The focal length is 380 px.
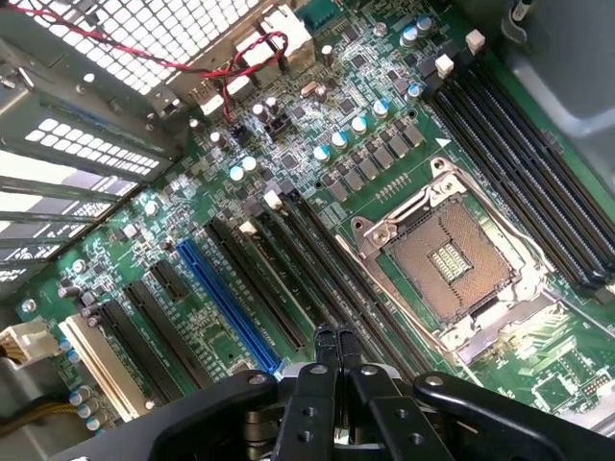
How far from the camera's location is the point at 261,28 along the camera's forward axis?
0.633 feet

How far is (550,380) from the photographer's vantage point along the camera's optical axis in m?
0.206

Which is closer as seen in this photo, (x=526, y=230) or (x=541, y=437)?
(x=541, y=437)

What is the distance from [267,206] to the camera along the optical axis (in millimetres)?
216

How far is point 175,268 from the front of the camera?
227 millimetres

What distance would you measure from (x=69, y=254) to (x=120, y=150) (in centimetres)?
9.8

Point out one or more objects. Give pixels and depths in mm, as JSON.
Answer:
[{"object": "empty silver CPU socket", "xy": [452, 260], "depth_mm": 210}]

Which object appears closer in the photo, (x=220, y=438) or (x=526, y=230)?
(x=220, y=438)

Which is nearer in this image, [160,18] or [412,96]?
[160,18]

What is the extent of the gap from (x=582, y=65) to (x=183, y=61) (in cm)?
18.9

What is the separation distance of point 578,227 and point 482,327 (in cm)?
7.5

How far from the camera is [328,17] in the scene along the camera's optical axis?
0.702ft

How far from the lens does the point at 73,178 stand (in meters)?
0.176

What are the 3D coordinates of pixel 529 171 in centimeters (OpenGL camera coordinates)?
(12.2, 3.5, -20.6)

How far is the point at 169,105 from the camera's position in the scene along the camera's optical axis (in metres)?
0.199

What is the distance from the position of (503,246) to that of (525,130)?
64 millimetres

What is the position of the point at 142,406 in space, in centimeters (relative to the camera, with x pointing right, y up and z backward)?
(-9.6, -10.0, -21.8)

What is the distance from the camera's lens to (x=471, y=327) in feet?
0.675
